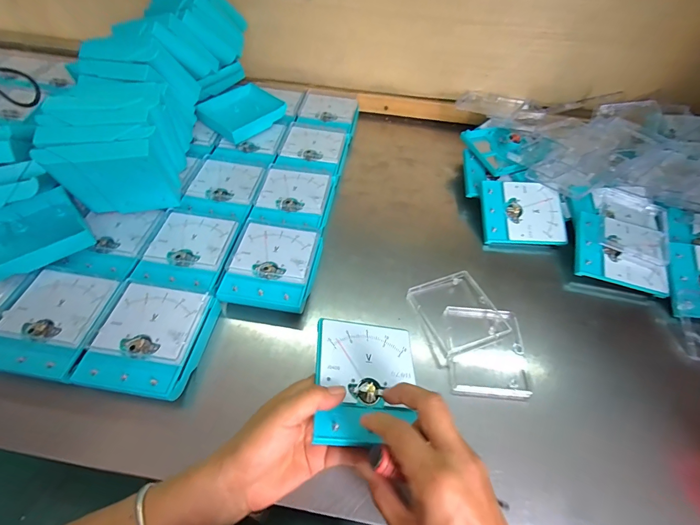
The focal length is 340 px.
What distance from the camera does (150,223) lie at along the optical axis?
43.7 cm

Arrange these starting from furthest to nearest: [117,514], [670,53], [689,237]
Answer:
[670,53] → [689,237] → [117,514]

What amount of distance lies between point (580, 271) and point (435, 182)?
0.816ft

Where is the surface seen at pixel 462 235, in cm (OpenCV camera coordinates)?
(16.3, -3.9, 49.4)

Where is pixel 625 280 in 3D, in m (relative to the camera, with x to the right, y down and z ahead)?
(0.352, 0.022, 0.435)

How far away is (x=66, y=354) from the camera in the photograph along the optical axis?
1.110ft

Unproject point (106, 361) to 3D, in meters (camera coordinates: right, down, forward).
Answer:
(-0.242, 0.098, 0.337)

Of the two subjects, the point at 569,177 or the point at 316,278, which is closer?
the point at 316,278

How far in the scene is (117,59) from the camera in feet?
1.451

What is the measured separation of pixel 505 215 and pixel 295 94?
0.426m

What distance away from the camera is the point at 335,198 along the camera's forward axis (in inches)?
20.47

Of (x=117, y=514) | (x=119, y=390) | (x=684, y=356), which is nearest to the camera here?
(x=117, y=514)

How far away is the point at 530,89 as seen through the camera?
627 mm

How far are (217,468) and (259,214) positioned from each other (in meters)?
0.303

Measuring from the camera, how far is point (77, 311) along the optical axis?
363mm

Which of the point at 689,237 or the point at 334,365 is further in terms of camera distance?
the point at 689,237

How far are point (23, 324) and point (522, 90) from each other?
31.85 inches

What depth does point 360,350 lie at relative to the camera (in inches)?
13.00

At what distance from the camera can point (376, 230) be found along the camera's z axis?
491 millimetres

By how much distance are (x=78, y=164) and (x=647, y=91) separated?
85.8 cm

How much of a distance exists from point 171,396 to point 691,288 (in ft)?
2.004

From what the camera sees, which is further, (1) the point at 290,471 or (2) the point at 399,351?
(2) the point at 399,351

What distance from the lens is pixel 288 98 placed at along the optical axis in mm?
614
